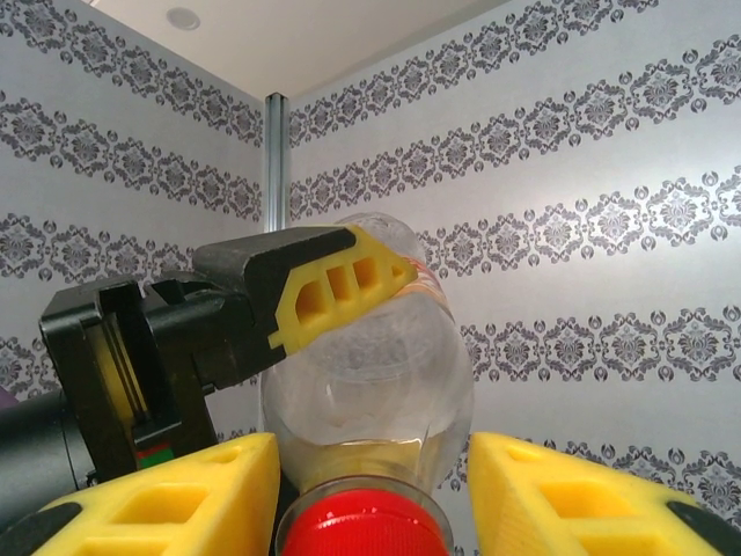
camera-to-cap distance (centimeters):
7
